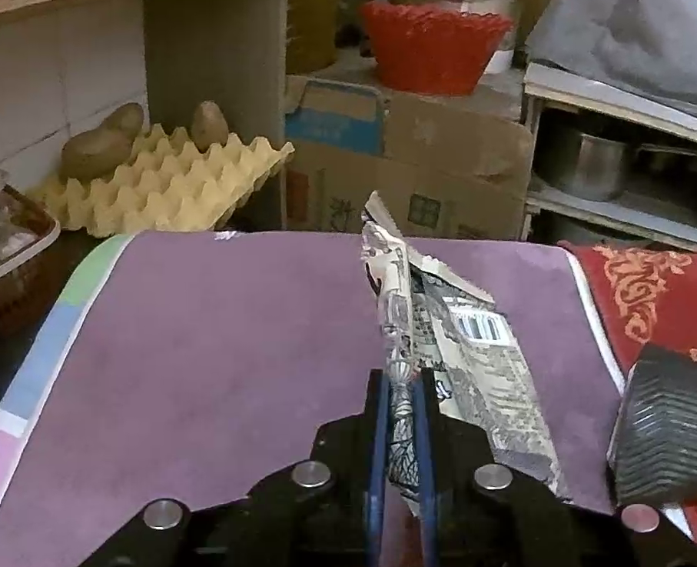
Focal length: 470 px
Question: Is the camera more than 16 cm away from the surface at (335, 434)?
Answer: no

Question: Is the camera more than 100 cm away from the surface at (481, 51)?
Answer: no

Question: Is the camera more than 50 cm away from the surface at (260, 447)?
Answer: no

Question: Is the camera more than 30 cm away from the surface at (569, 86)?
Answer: yes

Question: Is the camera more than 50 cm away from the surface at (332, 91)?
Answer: yes

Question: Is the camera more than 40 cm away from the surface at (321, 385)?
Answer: no

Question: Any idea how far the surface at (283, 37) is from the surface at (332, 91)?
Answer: approx. 10.6 cm

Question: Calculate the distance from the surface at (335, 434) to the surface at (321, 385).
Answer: approx. 16.3 cm

